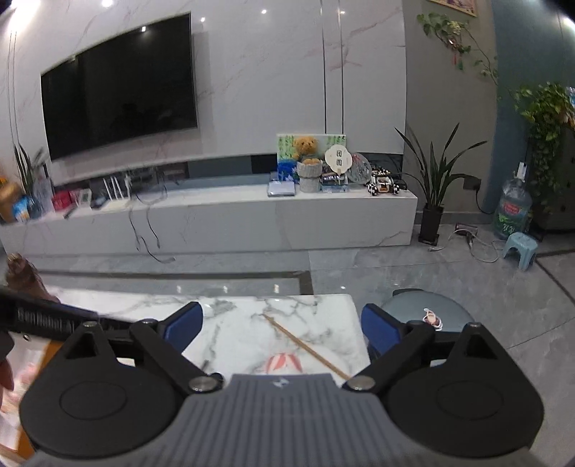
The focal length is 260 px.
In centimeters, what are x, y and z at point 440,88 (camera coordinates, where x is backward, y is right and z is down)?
(-124.2, 96.7, -94.3)

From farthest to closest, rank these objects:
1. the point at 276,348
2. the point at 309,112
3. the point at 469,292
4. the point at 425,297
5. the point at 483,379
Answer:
the point at 309,112
the point at 469,292
the point at 425,297
the point at 276,348
the point at 483,379

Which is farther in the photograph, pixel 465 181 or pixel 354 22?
pixel 465 181

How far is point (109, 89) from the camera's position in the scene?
1143 mm

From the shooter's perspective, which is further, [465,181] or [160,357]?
[465,181]

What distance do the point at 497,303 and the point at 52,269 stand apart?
106.86 inches

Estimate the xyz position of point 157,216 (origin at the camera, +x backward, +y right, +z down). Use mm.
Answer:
(-1389, -702, -143)

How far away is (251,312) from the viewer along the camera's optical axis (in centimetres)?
53.3

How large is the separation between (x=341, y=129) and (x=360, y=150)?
0.555ft

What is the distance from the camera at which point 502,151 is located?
138.1cm

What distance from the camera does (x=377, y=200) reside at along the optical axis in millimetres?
1355

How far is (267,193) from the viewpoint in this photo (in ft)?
4.690

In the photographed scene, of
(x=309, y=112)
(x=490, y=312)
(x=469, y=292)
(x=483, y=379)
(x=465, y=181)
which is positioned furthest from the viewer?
(x=465, y=181)

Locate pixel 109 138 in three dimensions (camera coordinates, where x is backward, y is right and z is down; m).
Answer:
(-1.299, -1.048, -0.627)

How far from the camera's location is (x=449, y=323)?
1.486ft

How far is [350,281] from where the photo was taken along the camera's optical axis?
4.086ft

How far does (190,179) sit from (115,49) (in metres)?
0.995

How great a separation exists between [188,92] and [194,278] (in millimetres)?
982

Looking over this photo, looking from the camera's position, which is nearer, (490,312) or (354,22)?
(490,312)

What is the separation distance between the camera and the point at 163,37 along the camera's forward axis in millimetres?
1025

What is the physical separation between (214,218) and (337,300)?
1.012 meters

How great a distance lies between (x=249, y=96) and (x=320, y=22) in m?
0.602

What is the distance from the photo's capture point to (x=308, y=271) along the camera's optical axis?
4.357ft
